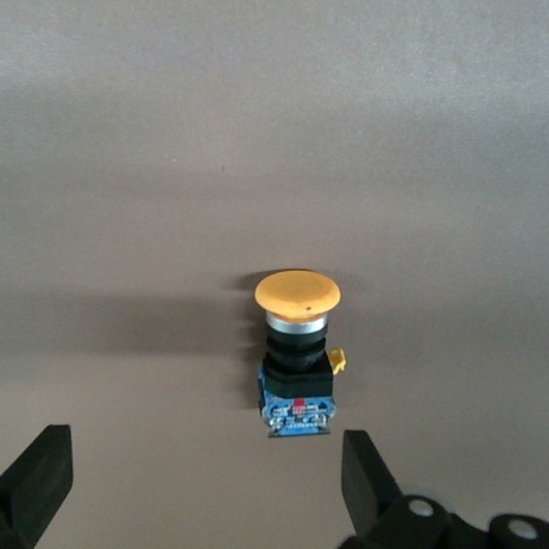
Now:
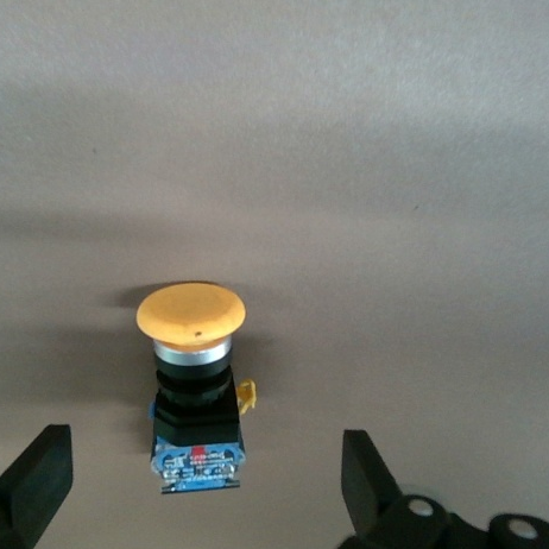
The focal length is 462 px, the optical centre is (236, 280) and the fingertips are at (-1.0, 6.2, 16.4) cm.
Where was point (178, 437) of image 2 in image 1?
[284, 390]
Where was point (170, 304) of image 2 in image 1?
[282, 286]
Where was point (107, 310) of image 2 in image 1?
[226, 291]
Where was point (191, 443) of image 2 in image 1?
[294, 396]
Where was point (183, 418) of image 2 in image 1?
[289, 376]
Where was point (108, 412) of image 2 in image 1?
[225, 368]
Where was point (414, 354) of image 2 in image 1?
[474, 329]
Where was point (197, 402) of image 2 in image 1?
[301, 363]
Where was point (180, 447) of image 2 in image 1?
[284, 399]
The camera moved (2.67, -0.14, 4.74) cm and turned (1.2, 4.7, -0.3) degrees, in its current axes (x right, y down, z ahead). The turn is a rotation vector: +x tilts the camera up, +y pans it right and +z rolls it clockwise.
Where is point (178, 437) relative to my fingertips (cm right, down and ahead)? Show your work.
Match in image 1: (284, 390)
Lens distortion: small
Corrected for the turn = (284, 390) rotated by (-1.2, -4.7, 0.3) degrees = (245, 400)
Shift in x = 245 - 178 = 67 px
Pixels from centre = 245 - 236 = 9 px
Depth = (focal length * move right - pixels from centre * move ahead) / shift = (462 * 2.67 - 9 * 4.74) / 67 = (1233.54 - 42.66) / 67 = 1190.88 / 67 = 17.8 cm
Right of the camera = (x - centre x) * depth / focal length = (178 - 236) * 17.8 / 462 = -2.2 cm
Down from the camera = (y - centre y) * depth / focal length = (437 - 280) * 17.8 / 462 = 6.0 cm
Offset = (right, down, depth) - fingertips = (-2.2, 6.0, 17.8) - (-1.0, 6.2, 16.4) = (-1.2, -0.2, 1.4) cm
Between the fingers? maybe
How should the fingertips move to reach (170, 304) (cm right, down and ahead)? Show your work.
Match in image 1: (282, 286)
Lens distortion: small
Corrected for the turn = (282, 286) rotated by (-1.2, -4.7, 0.3) degrees = (244, 296)
Shift in x = 244 - 170 = 74 px
Pixels from centre = 244 - 236 = 8 px
Depth = (focal length * move right - pixels from centre * move ahead) / shift = (462 * 2.67 - 8 * 4.74) / 74 = (1233.54 - 37.92) / 74 = 1195.62 / 74 = 16.2 cm
Right of the camera = (x - centre x) * depth / focal length = (170 - 236) * 16.2 / 462 = -2.3 cm
Down from the camera = (y - centre y) * depth / focal length = (304 - 280) * 16.2 / 462 = 0.8 cm
Offset = (right, down, depth) - fingertips = (-2.3, 0.8, 16.2) - (-1.0, 6.2, 16.4) = (-1.3, -5.4, -0.2) cm
Between the fingers? no
